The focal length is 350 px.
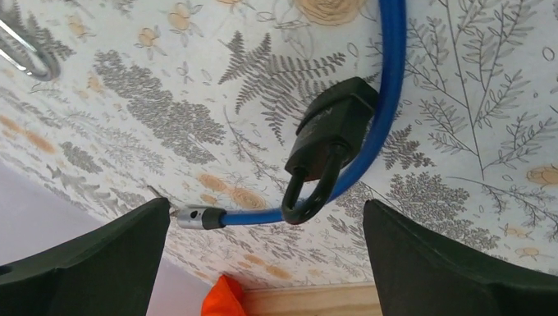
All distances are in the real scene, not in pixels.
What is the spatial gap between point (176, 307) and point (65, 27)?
1.798 ft

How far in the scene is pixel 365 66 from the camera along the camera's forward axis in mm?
200

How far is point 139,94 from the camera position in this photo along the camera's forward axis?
0.293 m

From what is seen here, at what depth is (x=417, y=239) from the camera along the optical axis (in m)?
0.099

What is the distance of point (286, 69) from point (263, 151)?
3.54 inches

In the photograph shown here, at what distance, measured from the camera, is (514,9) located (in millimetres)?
154

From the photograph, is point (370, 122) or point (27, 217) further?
point (27, 217)

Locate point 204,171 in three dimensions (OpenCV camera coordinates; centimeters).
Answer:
(-7.5, 1.4, 35.2)

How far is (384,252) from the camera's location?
0.403 feet

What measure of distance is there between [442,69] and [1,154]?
614 millimetres

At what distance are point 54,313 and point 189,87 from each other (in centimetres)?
21.4

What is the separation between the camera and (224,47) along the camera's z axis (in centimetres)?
22.4

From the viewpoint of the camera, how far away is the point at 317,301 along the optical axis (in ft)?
1.525

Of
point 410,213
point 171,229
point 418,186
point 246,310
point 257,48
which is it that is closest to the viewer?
point 257,48

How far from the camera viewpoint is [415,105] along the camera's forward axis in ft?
0.686

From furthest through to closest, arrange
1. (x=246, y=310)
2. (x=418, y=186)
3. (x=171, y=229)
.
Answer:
(x=246, y=310), (x=171, y=229), (x=418, y=186)

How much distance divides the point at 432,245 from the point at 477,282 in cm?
2.6

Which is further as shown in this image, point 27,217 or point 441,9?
point 27,217

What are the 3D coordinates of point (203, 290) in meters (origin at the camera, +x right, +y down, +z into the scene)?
(-0.148, 0.261, 0.687)

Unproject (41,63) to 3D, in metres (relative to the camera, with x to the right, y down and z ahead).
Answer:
(-0.208, -0.083, 0.301)

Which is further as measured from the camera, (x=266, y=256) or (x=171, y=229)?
(x=171, y=229)

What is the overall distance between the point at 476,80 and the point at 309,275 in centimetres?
34.9

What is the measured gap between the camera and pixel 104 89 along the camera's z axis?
303mm
